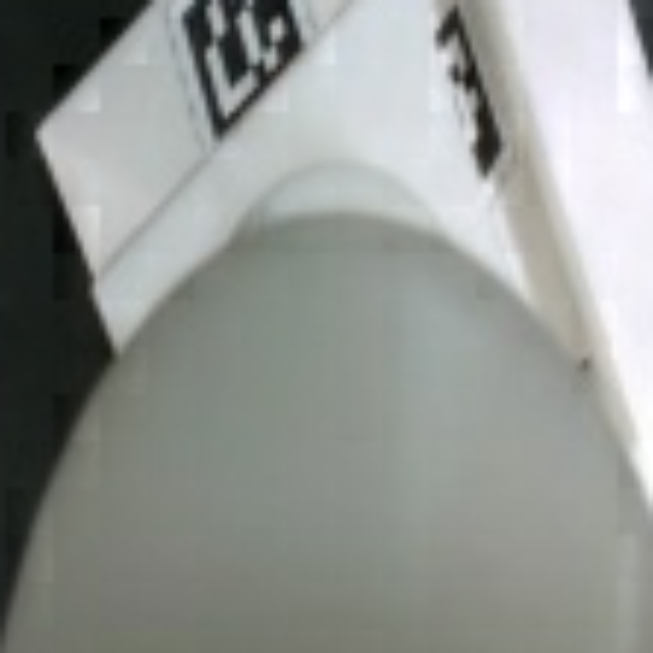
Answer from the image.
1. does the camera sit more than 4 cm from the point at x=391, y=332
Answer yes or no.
yes
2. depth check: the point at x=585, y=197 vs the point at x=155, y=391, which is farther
point at x=585, y=197
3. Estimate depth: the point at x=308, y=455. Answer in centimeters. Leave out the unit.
7.7
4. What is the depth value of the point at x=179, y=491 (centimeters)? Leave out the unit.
7.7
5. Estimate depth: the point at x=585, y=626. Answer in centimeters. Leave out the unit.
7.8
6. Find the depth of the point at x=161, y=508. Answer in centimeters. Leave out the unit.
7.7
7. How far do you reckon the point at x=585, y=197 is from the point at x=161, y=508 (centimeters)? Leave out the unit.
12.3
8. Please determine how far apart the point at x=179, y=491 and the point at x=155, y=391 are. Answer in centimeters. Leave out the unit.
0.5
